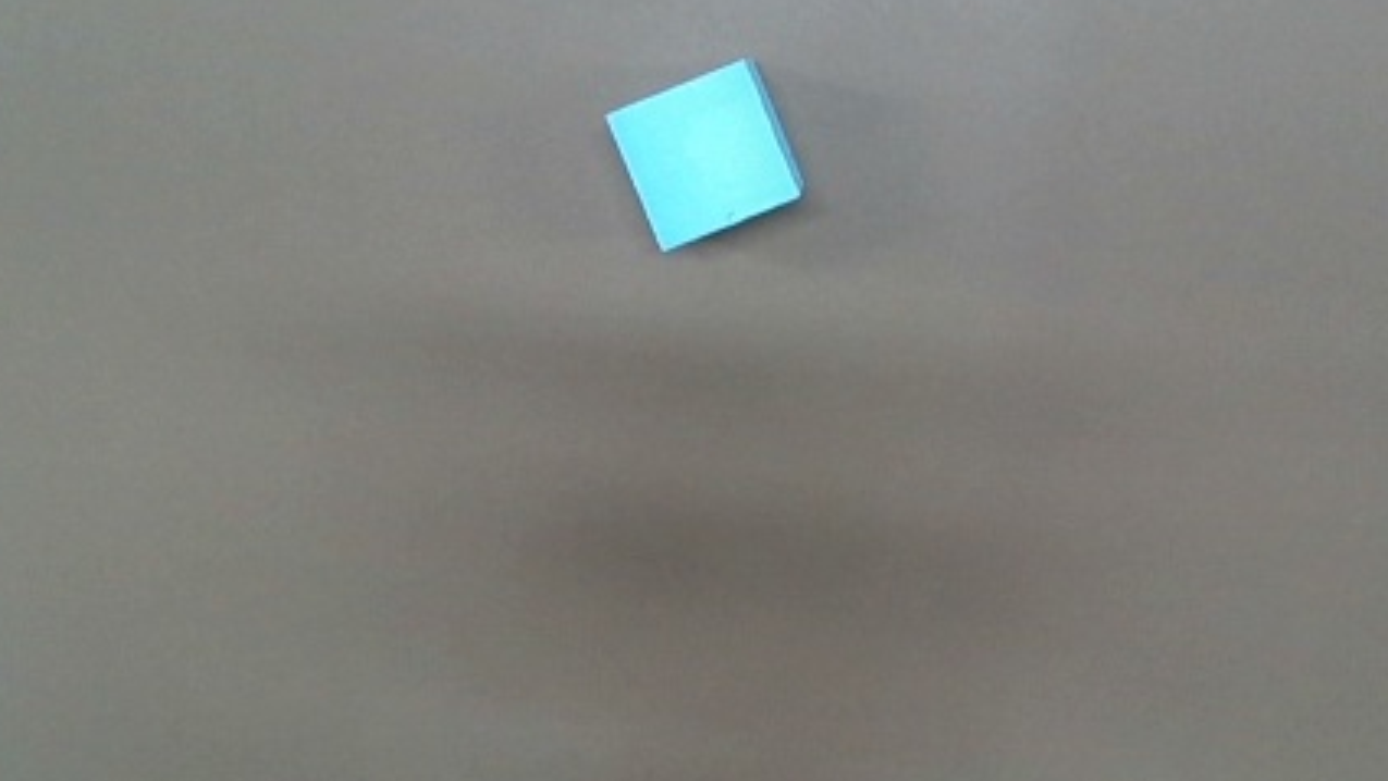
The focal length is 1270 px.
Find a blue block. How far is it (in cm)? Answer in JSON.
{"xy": [703, 145], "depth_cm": 52.0}
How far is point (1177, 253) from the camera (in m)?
0.577
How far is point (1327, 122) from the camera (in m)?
0.562
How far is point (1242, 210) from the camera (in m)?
0.571
